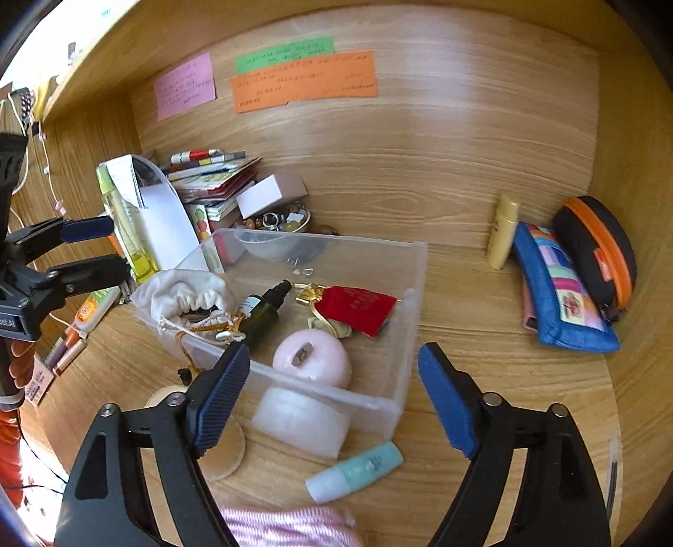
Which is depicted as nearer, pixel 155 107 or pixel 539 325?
pixel 539 325

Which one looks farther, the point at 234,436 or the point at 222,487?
the point at 234,436

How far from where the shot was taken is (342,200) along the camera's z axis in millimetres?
365

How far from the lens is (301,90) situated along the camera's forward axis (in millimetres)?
273

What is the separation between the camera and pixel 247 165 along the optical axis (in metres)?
0.33

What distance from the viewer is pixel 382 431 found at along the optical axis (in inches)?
6.25

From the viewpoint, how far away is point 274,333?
0.878ft

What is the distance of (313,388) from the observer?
140mm

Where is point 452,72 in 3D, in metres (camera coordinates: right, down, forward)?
(0.141, -0.243, 0.208)

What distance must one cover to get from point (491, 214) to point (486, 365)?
0.700 feet

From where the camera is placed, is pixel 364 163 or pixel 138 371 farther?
pixel 364 163

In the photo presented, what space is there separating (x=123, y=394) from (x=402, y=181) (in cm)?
44.4

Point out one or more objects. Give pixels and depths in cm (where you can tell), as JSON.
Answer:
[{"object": "yellow bottle", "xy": [503, 232], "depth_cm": 26.9}, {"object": "mint-green tube", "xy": [358, 471], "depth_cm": 14.4}, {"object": "orange zip", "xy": [597, 253]}, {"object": "white jar", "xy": [303, 421], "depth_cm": 14.0}, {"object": "blue patchwork case", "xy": [560, 290]}]

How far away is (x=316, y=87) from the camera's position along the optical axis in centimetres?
26.7

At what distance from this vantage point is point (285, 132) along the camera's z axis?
0.32 meters

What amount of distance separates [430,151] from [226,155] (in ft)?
0.90

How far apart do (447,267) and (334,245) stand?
162mm

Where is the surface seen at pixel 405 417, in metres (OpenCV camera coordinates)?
(0.060, 0.112, 0.185)
